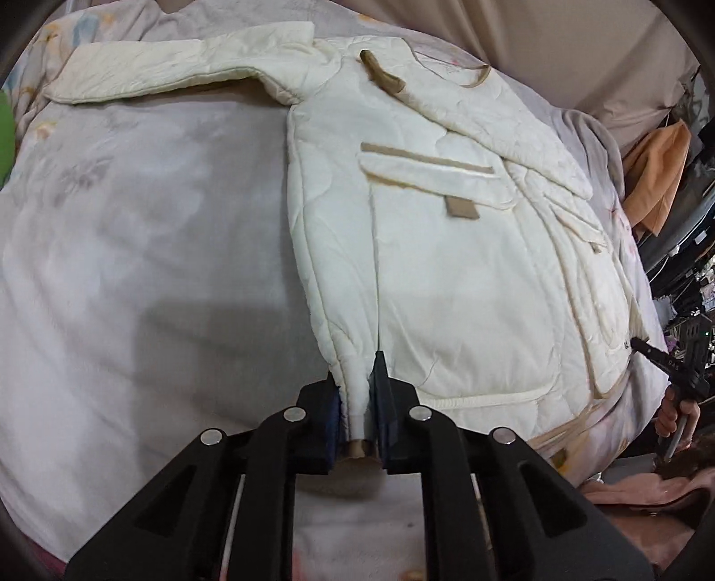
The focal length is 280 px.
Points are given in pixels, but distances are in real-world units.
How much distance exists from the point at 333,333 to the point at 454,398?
0.277 feet

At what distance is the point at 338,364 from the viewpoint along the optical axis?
103 millimetres

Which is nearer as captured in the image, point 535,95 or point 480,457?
point 480,457

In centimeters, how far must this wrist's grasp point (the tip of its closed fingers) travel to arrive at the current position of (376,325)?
2.1

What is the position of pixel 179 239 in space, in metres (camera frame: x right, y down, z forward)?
(-0.104, -0.030, 0.136)

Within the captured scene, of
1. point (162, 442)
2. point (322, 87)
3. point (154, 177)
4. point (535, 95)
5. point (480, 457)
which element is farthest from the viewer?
point (535, 95)

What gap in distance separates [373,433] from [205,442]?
0.188 ft

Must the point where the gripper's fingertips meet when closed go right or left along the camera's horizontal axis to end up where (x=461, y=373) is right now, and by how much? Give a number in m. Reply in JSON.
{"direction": "right", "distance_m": 0.061}

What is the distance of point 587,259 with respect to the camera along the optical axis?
25.0 cm

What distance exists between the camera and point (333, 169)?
16.3 cm

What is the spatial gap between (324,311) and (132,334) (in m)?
0.104

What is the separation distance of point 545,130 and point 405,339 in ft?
1.823

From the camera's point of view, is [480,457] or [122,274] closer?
[480,457]

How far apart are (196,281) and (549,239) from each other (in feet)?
0.989

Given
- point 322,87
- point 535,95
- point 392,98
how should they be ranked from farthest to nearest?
point 535,95 > point 392,98 > point 322,87

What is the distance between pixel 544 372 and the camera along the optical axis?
165 millimetres

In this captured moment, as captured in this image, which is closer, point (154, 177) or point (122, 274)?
point (122, 274)

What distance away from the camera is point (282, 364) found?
12.7 centimetres

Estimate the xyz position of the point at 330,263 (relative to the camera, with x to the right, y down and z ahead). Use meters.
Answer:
(-0.012, -0.013, 0.130)

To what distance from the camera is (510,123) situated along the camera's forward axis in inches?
12.63

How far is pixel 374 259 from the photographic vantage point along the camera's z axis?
0.149 meters

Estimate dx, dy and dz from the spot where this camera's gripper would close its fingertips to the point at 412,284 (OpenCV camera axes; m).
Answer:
(0.032, -0.039, 0.024)

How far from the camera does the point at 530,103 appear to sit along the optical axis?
47.7cm

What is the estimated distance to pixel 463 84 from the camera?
357mm

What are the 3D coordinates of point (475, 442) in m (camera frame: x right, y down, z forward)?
(0.035, 0.044, 0.066)

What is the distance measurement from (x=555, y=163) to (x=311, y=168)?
0.413 m

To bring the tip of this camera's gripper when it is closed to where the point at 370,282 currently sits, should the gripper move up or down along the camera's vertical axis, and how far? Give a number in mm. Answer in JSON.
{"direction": "up", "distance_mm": 39}
